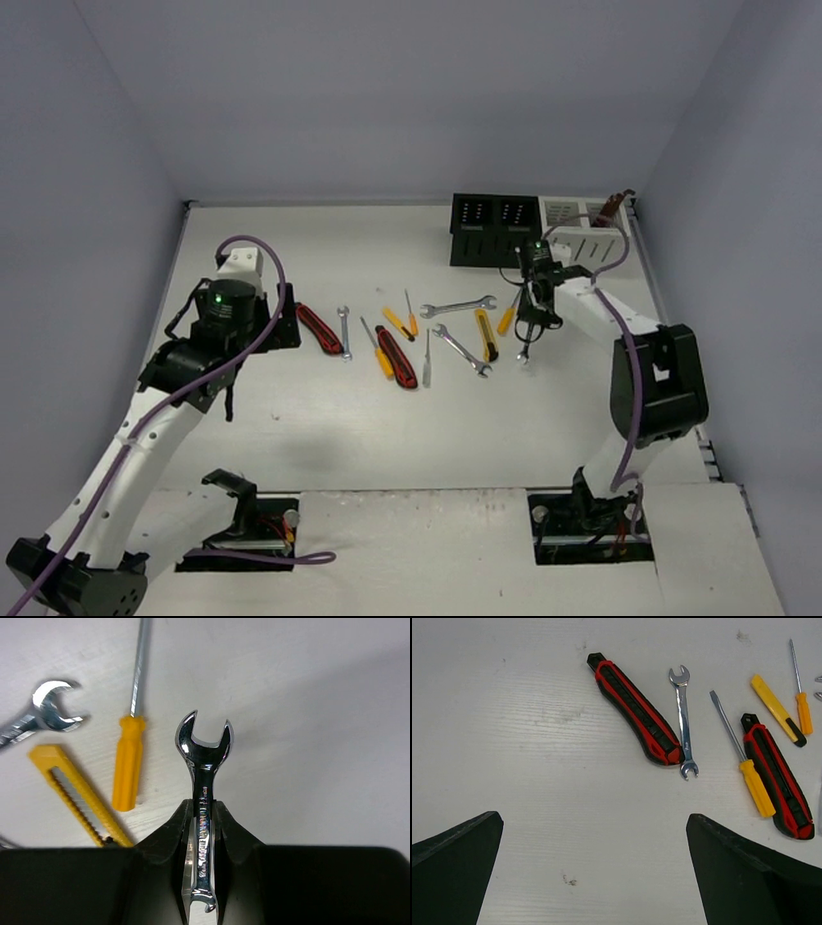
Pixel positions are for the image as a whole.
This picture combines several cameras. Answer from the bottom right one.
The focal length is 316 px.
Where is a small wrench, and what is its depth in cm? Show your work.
Location: (682, 723)
Endpoints: (679, 676), (688, 771)
Span in the image = √((688 - 679)² + (771 - 676)²) = 95 px
Real span ≈ 11.3 cm
Distance from the camera = focal length × real span / span in the image = 316 × 11.3 / 95 = 37.6 cm
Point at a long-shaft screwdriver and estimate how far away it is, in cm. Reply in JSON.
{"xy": [742, 767], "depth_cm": 36.0}
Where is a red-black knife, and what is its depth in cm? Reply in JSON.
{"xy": [634, 710], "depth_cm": 34.9}
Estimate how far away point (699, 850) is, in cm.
13.3
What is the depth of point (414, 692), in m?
0.36
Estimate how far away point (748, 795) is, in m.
0.37
